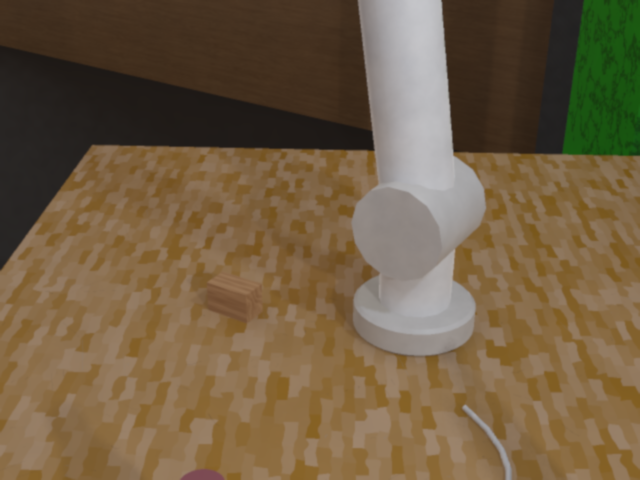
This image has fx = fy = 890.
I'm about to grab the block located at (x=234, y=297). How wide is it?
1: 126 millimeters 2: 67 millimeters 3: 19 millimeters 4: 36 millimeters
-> 2
